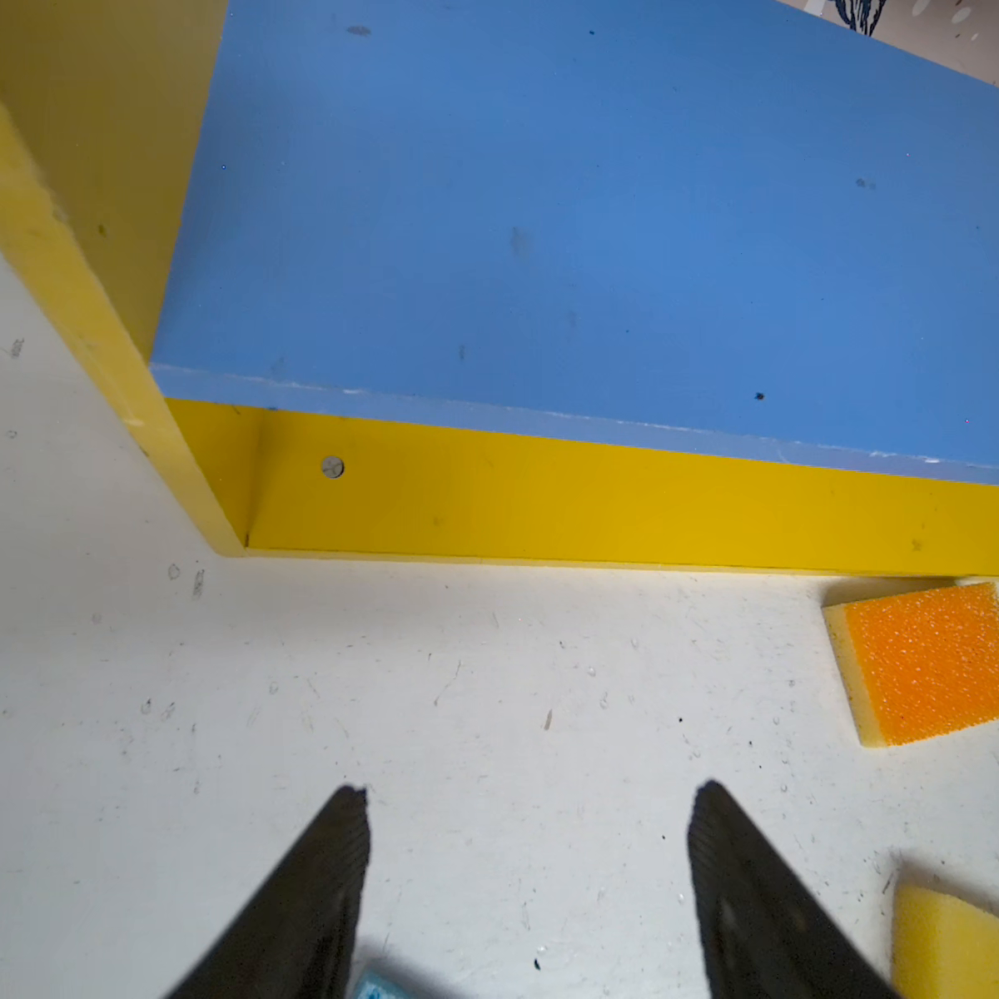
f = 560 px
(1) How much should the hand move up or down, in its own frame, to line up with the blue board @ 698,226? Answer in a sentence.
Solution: The TCP, moving up or down in the gripper's own frame to center on the blue board @ 698,226, needs to go 0.077 m up.
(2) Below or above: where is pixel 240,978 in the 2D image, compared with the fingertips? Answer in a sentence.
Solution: In the 2D image, pixel 240,978 is below the fingertips.
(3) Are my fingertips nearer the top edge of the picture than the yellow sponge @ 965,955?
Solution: Yes.
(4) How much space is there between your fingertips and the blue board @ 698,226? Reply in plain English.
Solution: Straight-line range from the fingertips to the blue board @ 698,226: 0.161 m.
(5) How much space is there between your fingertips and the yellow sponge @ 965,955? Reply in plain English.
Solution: Straight-line range from the fingertips to the yellow sponge @ 965,955: 0.287 m.
